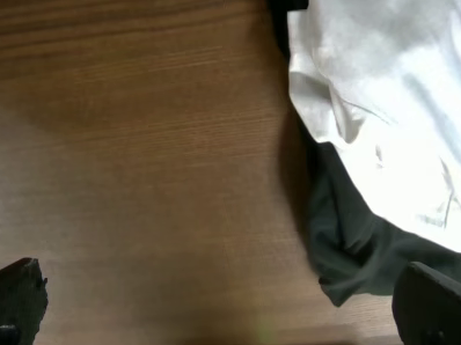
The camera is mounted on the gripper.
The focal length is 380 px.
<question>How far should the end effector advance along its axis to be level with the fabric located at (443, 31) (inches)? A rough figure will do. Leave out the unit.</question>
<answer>5</answer>
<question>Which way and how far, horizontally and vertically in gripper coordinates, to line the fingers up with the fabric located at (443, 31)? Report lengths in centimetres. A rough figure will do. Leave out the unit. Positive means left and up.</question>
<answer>(-12, 4)</answer>
